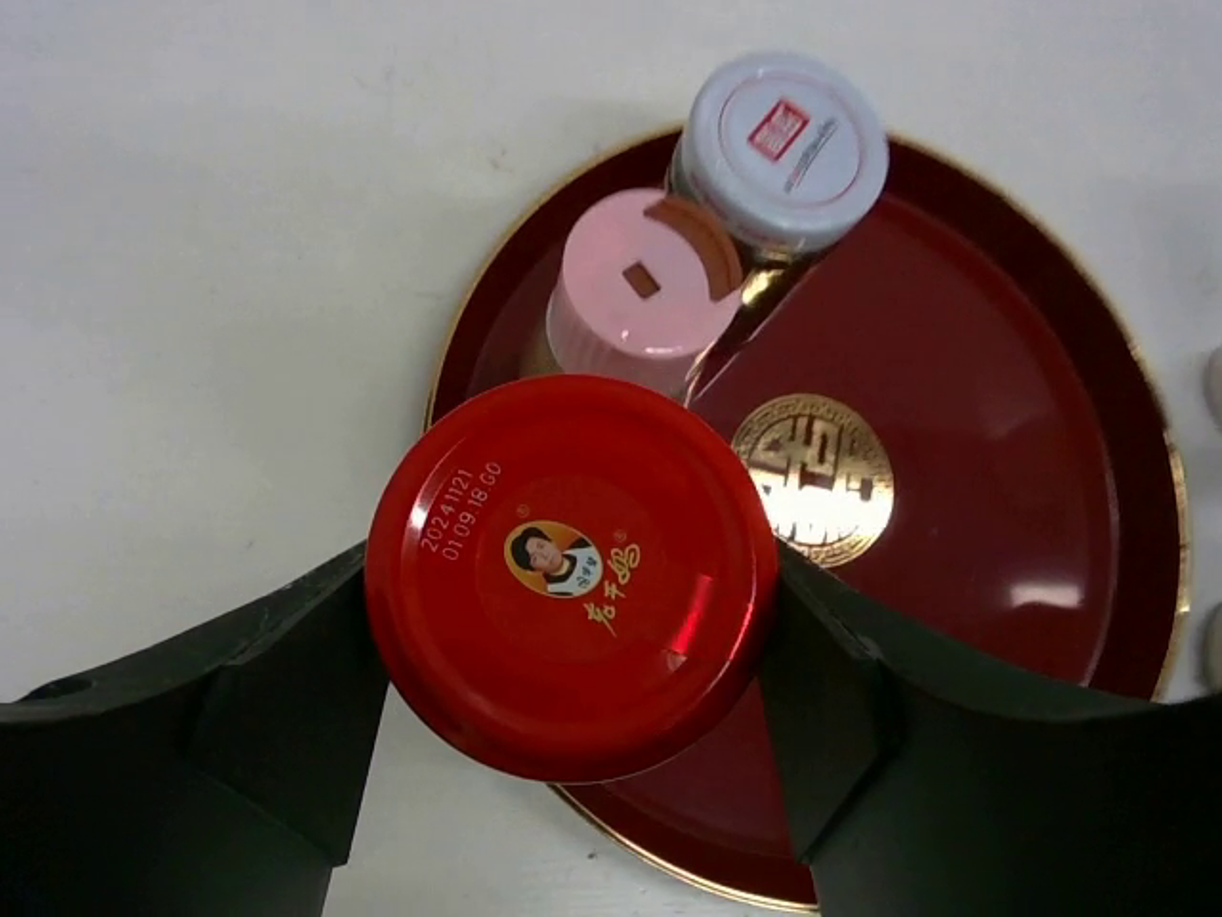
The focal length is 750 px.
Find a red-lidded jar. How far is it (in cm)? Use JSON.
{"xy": [573, 553], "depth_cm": 11.5}
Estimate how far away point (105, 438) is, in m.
0.263
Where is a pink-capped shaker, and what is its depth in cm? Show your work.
Position in the image: (638, 298)
Edges: (561, 266), (734, 314)
Span in the image = sqrt((734 - 561)^2 + (314 - 266)^2) = 180 px
Physical span ≈ 4.5 cm
Depth = focal length * physical span / span in the image = 750 * 4.5 / 180 = 18.8 cm
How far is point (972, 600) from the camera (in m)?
0.297
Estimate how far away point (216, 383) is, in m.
0.273
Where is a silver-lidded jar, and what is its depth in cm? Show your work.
Position in the image: (785, 123)
Edges: (703, 86), (858, 222)
Span in the image = sqrt((858 - 703)^2 + (222 - 86)^2) = 206 px
Physical span ≈ 6.0 cm
Depth = focal length * physical span / span in the image = 750 * 6.0 / 206 = 21.8 cm
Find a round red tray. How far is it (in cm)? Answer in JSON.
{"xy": [991, 476], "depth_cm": 31.0}
